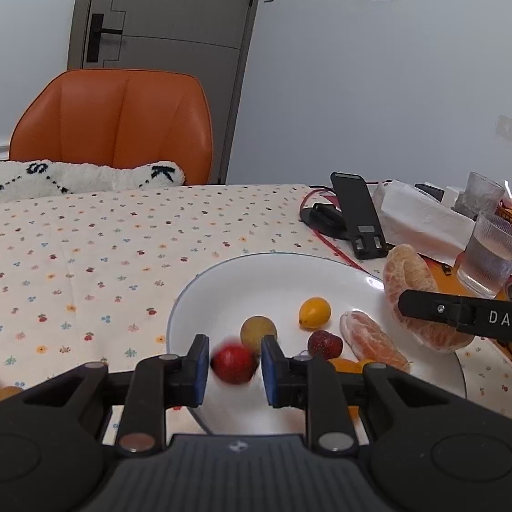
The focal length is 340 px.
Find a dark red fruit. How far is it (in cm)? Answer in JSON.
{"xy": [327, 345], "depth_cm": 22.0}
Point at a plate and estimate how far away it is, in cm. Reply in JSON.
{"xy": [272, 284], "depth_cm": 27.4}
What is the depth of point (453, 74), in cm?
67.3
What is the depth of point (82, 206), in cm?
39.0
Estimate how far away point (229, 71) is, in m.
1.559
